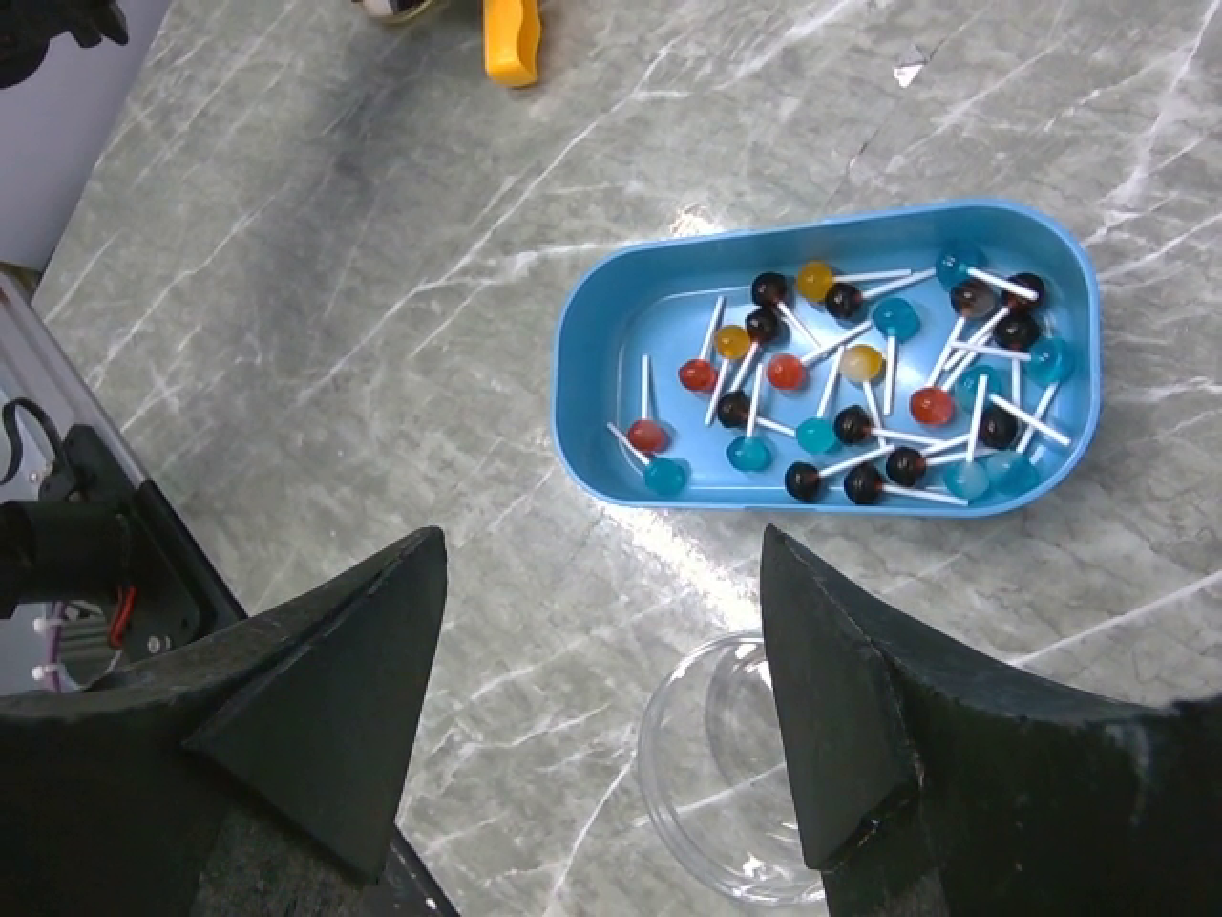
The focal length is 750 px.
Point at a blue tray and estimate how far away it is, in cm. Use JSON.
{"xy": [646, 300], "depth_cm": 32.5}
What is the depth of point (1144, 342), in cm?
25.0
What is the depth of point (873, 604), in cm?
10.4
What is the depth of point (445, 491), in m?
0.379
